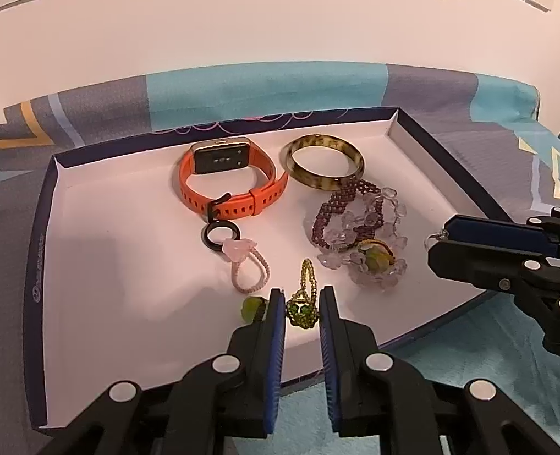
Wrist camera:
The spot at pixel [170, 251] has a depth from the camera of 7.5in.
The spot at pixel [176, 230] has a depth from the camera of 7.9in.
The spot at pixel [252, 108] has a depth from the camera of 12.0in.
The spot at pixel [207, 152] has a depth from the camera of 8.9in.
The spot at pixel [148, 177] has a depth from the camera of 9.0in.
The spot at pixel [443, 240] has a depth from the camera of 5.4in.
